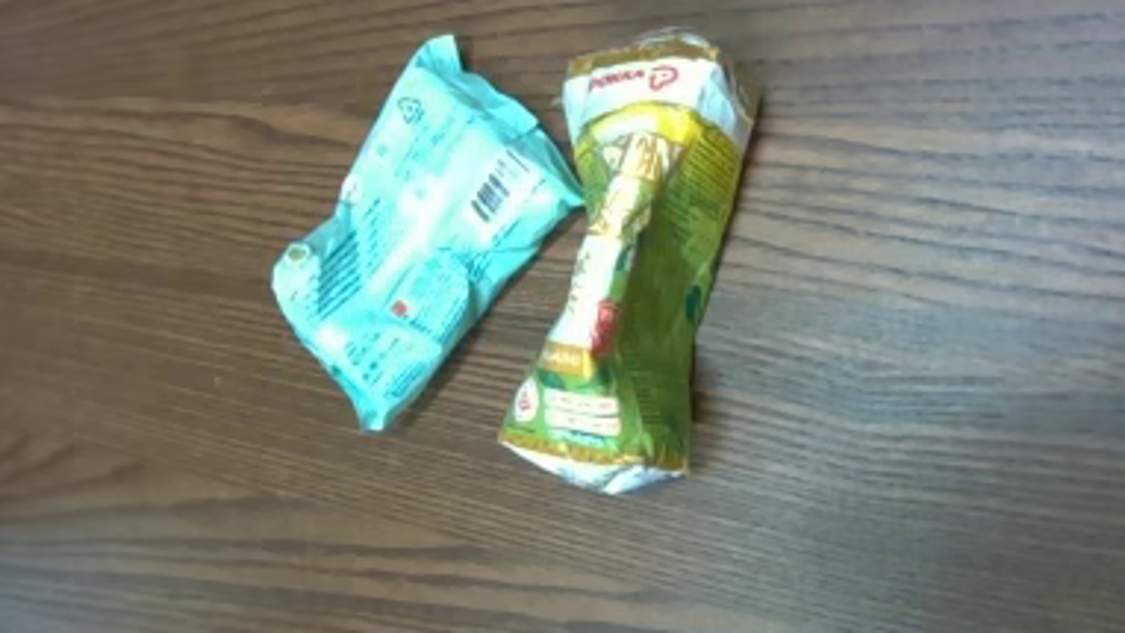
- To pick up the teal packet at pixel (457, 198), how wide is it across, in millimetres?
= 71
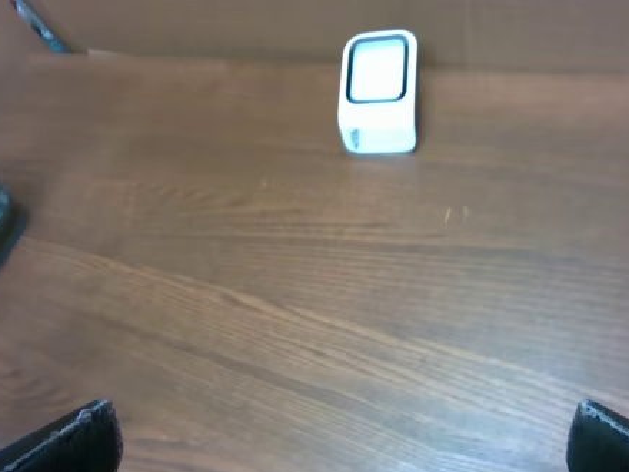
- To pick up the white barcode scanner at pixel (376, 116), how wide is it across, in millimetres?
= 87
